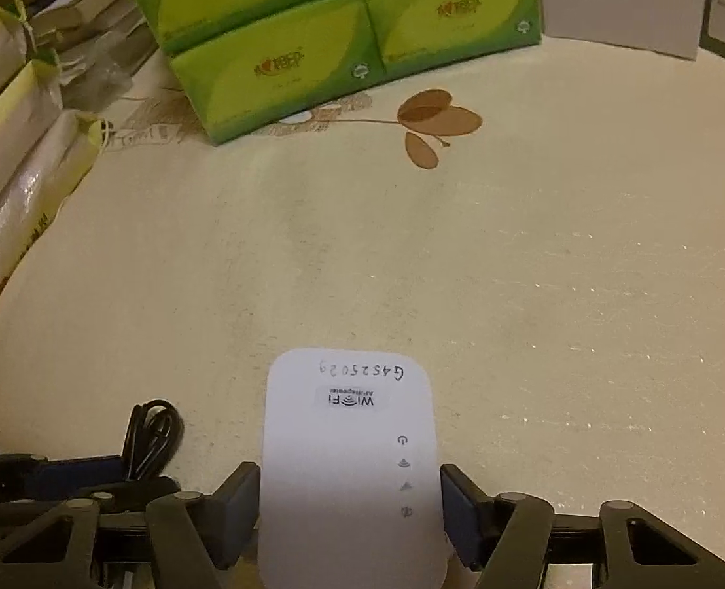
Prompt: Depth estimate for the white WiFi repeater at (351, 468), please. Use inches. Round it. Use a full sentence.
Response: The depth of the white WiFi repeater at (351, 468) is 5 inches.

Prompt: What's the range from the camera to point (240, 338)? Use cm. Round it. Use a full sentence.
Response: Point (240, 338) is at a depth of 23 centimeters.

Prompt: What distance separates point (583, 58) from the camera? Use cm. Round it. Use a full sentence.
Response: Point (583, 58) is at a depth of 32 centimeters.

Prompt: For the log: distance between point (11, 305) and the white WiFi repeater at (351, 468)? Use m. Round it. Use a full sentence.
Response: Measured in 3D, the distance from point (11, 305) to the white WiFi repeater at (351, 468) is 0.33 meters.

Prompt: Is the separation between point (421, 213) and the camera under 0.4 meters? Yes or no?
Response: yes

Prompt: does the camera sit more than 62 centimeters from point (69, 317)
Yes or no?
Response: no

